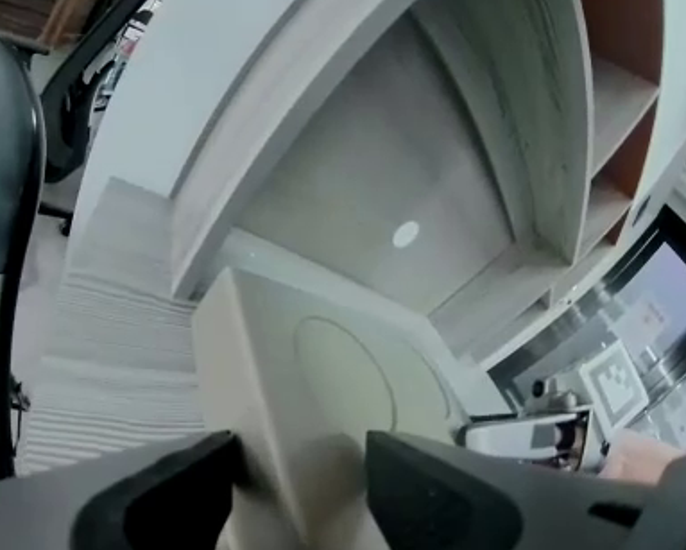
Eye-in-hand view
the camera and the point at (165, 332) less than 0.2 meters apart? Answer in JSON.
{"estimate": true}
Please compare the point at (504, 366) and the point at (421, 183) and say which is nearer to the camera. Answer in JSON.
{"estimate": "point at (421, 183)"}
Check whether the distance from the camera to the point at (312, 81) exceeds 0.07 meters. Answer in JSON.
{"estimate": true}
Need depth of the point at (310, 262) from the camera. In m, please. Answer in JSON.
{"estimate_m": 0.392}
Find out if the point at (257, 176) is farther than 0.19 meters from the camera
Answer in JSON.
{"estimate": false}
